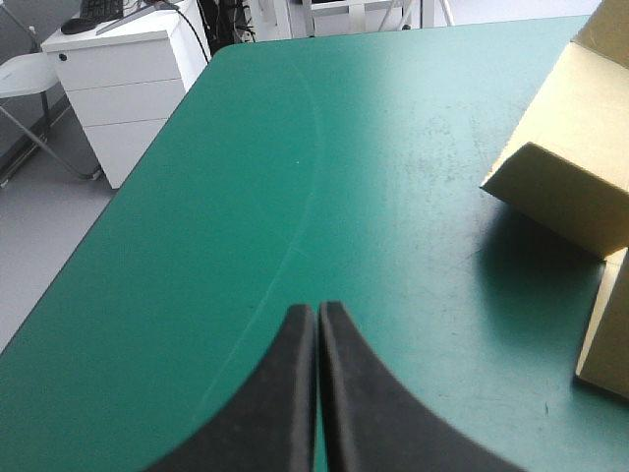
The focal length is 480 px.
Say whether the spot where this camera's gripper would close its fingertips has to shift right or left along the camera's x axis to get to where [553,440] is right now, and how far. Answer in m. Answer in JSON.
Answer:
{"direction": "right", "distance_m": 0.127}

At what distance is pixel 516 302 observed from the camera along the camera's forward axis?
1.080 feet

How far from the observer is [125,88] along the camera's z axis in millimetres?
1601

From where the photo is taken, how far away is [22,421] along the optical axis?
12.27 inches

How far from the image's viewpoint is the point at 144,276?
1.296 feet

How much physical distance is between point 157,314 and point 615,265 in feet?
1.075

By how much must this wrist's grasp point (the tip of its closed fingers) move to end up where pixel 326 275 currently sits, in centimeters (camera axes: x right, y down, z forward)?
(1.1, 1.7, 24.9)

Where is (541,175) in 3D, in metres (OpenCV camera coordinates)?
(0.150, -0.024, 0.318)

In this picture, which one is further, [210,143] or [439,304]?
[210,143]

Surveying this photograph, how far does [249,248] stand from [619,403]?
0.884 feet

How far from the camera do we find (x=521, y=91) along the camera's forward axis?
53.8 cm

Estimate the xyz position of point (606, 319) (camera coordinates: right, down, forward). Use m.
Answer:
(0.159, 0.058, 0.264)

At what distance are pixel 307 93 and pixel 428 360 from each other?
1.279 feet

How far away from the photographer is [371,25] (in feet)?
8.747

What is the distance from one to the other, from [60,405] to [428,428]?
320mm

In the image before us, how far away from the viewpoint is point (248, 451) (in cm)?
6.2

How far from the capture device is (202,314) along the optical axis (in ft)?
1.174

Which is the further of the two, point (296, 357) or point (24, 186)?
point (24, 186)

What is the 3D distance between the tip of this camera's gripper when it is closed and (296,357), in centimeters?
3.1

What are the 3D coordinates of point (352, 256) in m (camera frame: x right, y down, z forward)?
(0.033, 0.035, 0.382)

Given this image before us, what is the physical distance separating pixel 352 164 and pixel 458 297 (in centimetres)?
18.4

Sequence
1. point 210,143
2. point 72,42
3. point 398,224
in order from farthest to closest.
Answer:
point 72,42 > point 210,143 > point 398,224

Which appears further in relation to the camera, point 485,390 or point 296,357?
point 485,390

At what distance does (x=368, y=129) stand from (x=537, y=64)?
23.2cm

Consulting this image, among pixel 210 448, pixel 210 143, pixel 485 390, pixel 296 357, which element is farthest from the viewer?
pixel 210 143

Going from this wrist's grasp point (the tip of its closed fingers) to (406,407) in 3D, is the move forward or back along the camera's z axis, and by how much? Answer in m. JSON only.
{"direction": "back", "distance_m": 0.047}

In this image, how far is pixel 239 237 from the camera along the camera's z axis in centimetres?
41.6
